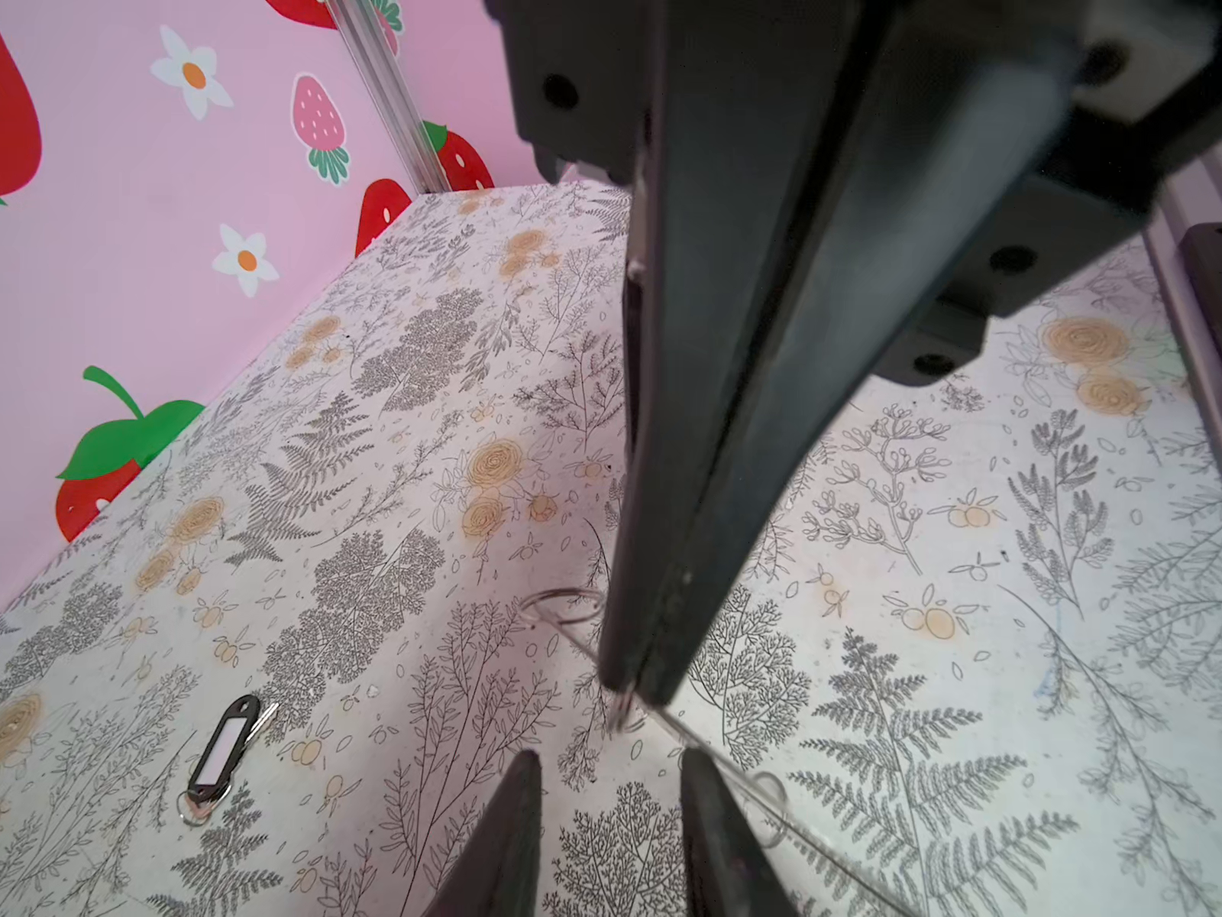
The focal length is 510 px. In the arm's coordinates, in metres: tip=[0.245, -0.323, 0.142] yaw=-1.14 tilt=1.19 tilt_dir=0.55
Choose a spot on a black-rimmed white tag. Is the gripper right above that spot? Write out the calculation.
Black-rimmed white tag: at (224, 751)
Going straight down, the gripper lands at: (708, 864)
Error right in the image ≈ -0.240 m
Error up in the image ≈ 0.052 m
Image right, in the arm's axes = (cos(yaw), sin(yaw)) = (cos(-1.14), sin(-1.14)) = (0.418, -0.909)
Image up, in the arm's axes = (-sin(yaw), cos(yaw)) = (0.909, 0.418)
Move = error right * image right + error up * image up = -0.240 * (0.418, -0.909) + 0.052 * (0.909, 0.418) = (-0.053, 0.240) m
Target = tip + move = (0.245, -0.323) + (-0.053, 0.240) = (0.192, -0.083) m
Distance to move = sqrt((-0.053)^2 + 0.240^2) = 0.246 m
Lined up (within 0.02 m)? 0.246 >= 0.02, so no
